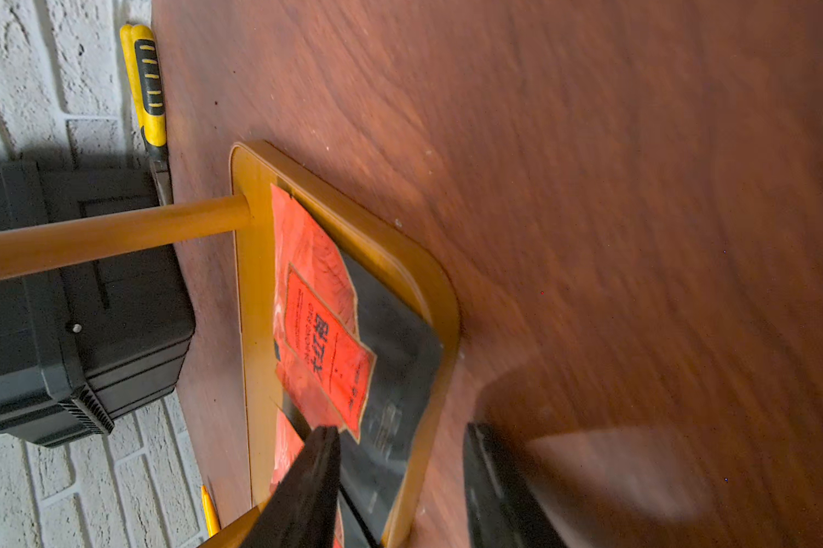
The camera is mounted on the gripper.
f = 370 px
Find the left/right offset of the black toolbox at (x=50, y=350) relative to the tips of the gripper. 11.2in to the left
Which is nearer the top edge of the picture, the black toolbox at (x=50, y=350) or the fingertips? the black toolbox at (x=50, y=350)
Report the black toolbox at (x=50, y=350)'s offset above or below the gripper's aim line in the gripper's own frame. 4.7in down
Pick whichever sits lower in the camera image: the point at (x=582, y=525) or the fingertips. the point at (x=582, y=525)
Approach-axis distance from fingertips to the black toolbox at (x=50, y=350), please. 6.3in
